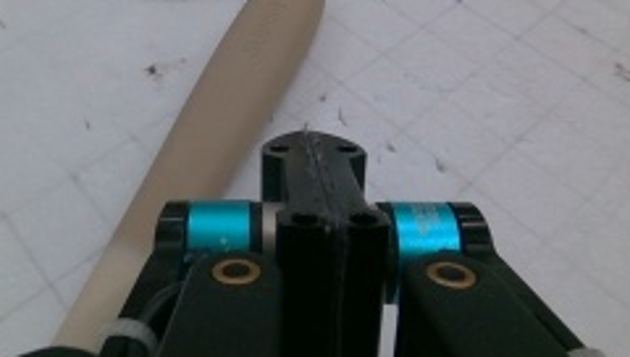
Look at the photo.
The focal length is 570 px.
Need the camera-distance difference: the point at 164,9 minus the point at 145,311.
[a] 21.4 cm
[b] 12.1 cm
b
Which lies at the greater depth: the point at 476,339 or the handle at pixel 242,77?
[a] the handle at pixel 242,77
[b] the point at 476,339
a
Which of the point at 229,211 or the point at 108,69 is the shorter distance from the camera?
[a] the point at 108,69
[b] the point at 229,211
b
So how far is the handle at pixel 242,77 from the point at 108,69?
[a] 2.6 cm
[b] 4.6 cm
b
